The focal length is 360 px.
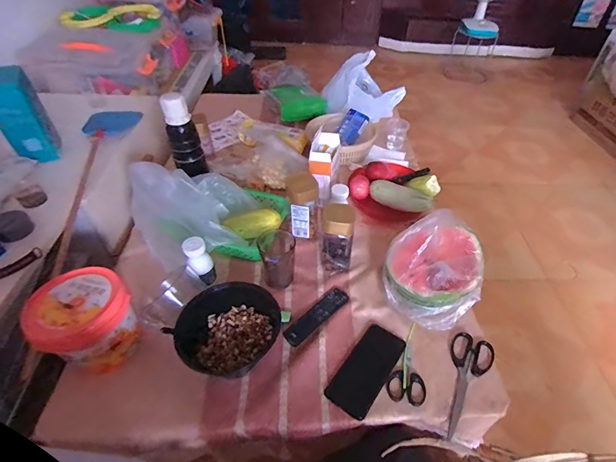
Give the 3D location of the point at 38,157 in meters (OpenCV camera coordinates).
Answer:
(-0.600, -0.165, 0.871)

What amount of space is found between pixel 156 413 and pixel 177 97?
1.998 ft

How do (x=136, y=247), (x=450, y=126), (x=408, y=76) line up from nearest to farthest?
(x=136, y=247) → (x=450, y=126) → (x=408, y=76)

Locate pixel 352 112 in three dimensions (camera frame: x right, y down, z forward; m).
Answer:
(0.139, -0.359, 1.076)

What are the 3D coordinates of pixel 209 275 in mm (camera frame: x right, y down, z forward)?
(-188, 87, 724)

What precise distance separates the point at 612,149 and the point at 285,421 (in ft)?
7.427

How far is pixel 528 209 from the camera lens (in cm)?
160.5

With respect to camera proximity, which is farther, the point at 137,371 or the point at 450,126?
the point at 450,126

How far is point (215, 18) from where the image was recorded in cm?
169.1

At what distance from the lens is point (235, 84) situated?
188.7 cm

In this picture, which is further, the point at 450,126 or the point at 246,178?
the point at 450,126

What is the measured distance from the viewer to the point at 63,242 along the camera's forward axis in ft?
2.378

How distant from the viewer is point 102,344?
1.924ft

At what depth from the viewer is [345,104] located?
115.8 cm

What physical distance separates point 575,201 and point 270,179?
1569 millimetres

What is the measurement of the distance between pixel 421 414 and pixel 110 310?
51.0 centimetres

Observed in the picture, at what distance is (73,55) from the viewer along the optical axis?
118.9 centimetres

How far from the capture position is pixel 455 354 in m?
0.629

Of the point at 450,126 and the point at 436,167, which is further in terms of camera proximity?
the point at 450,126

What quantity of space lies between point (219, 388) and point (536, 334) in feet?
3.705

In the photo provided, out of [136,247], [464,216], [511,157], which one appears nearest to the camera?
[136,247]

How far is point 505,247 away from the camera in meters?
1.400

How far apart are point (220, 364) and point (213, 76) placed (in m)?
1.591
